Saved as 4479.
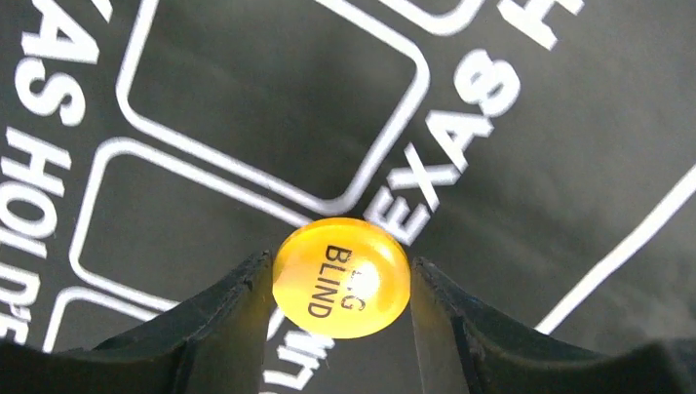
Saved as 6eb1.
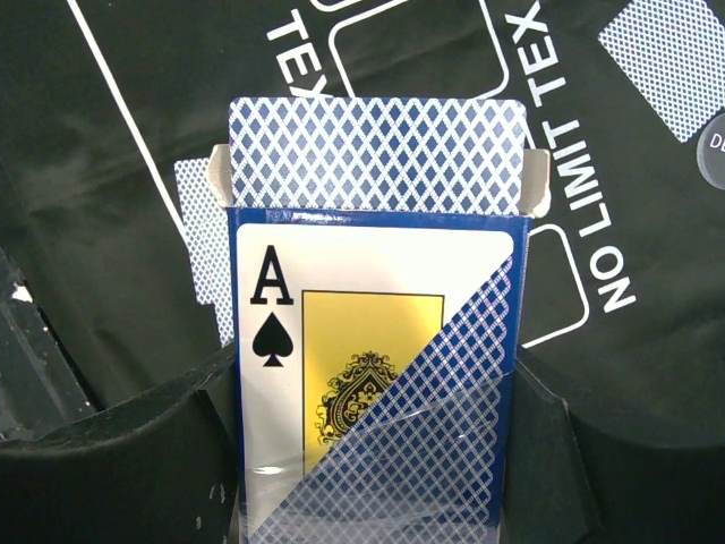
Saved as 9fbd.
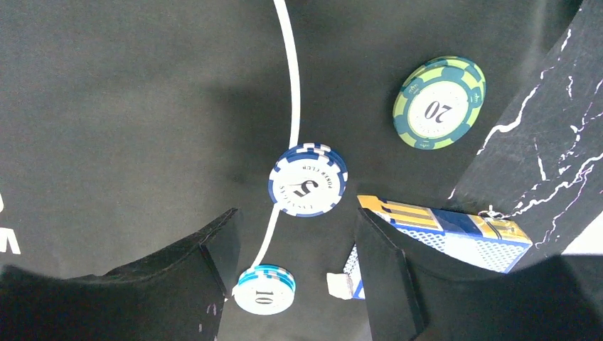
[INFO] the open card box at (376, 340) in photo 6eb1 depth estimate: 110 millimeters
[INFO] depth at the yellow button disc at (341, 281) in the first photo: 142 millimeters
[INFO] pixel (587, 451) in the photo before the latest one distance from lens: 75 millimeters
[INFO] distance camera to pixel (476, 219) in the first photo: 180 millimeters
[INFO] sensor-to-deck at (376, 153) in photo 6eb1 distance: 103 millimeters
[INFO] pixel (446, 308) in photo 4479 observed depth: 94 millimeters
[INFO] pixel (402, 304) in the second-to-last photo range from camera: 108 millimeters
